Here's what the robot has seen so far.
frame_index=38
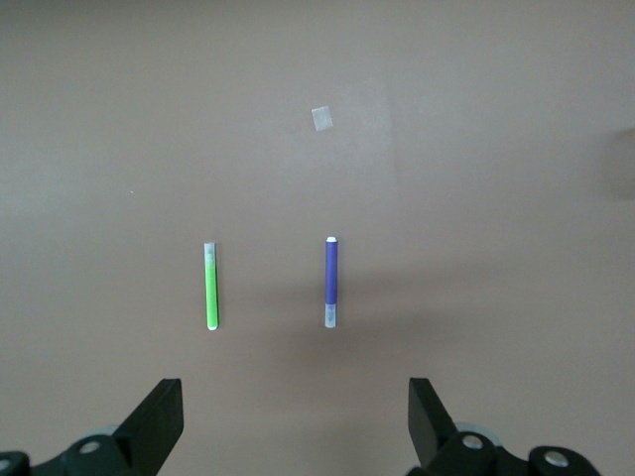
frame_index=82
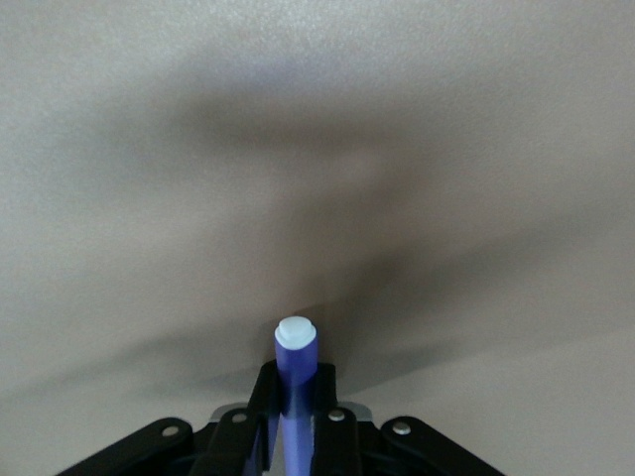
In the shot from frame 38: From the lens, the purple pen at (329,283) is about 55.0 cm away.
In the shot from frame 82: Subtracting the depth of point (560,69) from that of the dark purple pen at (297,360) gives 3.0 cm.
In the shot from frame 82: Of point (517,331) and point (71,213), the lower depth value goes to point (71,213).
